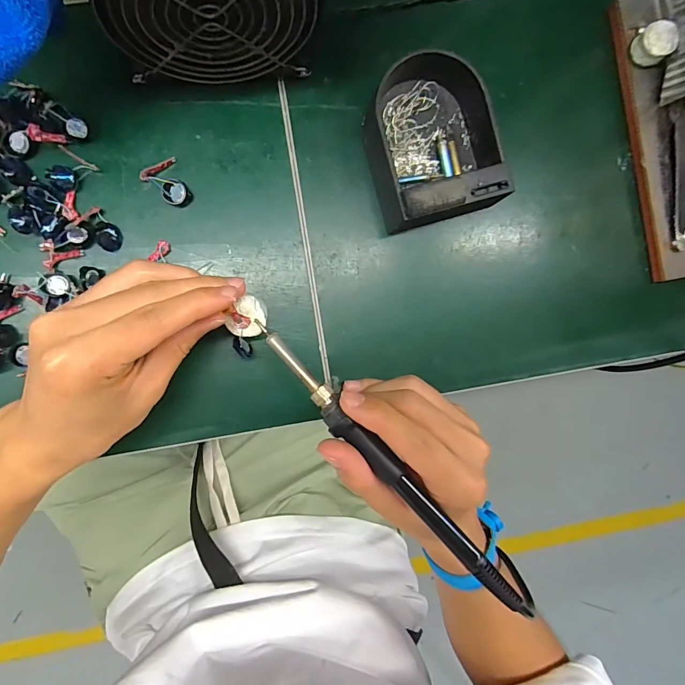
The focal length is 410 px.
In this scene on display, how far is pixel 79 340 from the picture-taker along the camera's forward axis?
0.171 metres

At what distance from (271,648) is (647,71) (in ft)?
1.760

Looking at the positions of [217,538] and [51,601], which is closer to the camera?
[217,538]

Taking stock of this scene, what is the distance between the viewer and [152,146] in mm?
260

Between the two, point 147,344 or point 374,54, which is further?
point 374,54

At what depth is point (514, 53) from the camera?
303 millimetres

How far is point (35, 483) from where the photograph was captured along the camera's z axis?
207 mm

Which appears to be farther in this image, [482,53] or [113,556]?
[113,556]

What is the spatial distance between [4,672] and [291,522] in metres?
0.966

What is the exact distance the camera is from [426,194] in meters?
0.258

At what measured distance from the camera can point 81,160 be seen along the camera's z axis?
0.243m

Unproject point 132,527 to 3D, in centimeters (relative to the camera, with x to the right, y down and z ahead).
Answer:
(-24.4, 21.0, 45.2)

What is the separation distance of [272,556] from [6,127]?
0.430 meters

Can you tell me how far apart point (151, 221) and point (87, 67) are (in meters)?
0.108

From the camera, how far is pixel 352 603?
41.8 centimetres

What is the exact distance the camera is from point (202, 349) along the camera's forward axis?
27.7 cm

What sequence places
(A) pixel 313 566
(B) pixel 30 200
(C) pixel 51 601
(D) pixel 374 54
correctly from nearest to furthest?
(B) pixel 30 200, (D) pixel 374 54, (A) pixel 313 566, (C) pixel 51 601

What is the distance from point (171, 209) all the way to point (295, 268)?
3.63 inches

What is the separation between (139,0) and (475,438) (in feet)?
0.960

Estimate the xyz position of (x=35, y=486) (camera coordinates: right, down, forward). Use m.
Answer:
(-0.169, 0.078, 0.208)

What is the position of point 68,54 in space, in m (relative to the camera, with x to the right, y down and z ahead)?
(-0.182, -0.190, 0.247)

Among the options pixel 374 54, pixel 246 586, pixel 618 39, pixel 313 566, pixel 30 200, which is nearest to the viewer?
pixel 30 200

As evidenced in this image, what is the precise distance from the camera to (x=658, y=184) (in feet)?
1.048
